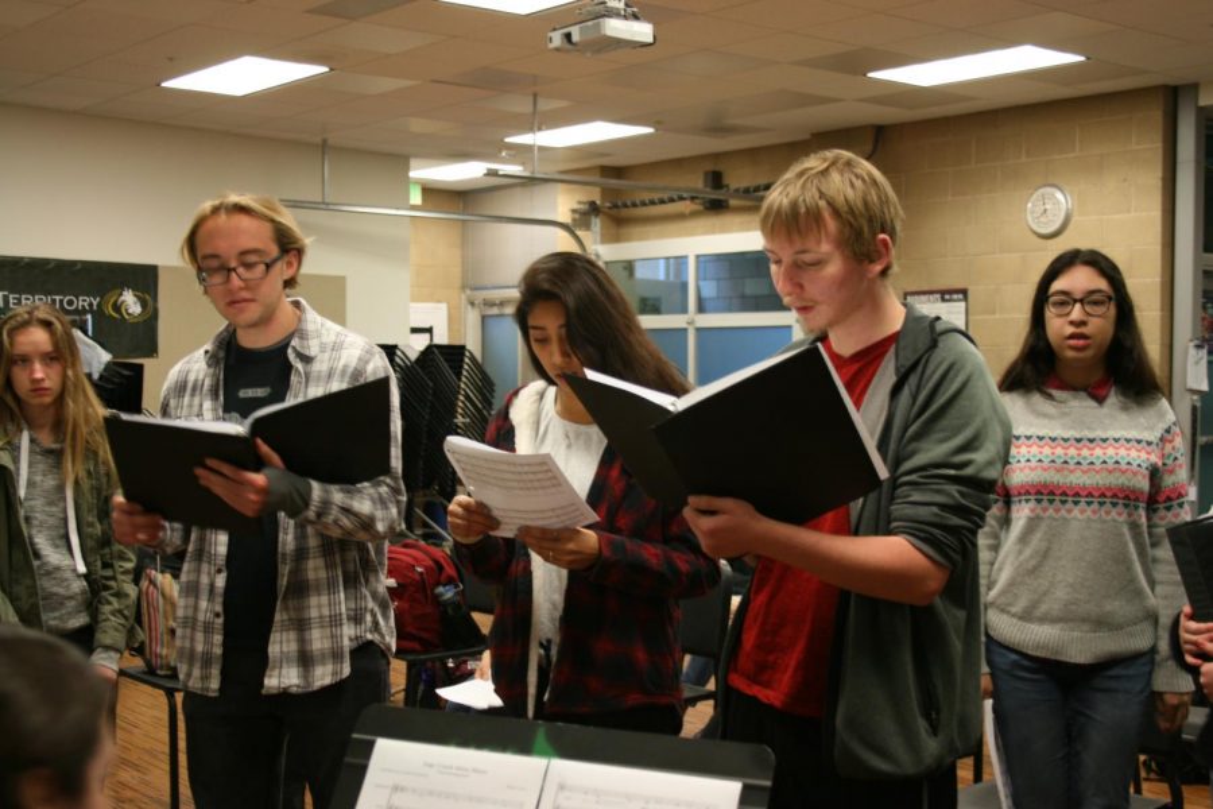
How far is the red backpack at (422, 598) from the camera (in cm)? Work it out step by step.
Edge pixels: (417, 539), (433, 652)
Real span ≈ 34.5 cm
Apparent span = √((433 - 417)² + (652 - 539)²) = 114 px
Focal length ≈ 1320 px
Depth = focal length · real span / apparent span = 1320 · 34.5 / 114 = 399.5 cm
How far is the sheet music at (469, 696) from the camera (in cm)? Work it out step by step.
Edge pixels: (437, 694), (497, 694)
Real span ≈ 14.8 cm
Apparent span = 497 - 437 = 60 px
Depth = focal length · real span / apparent span = 1320 · 14.8 / 60 = 325.6 cm
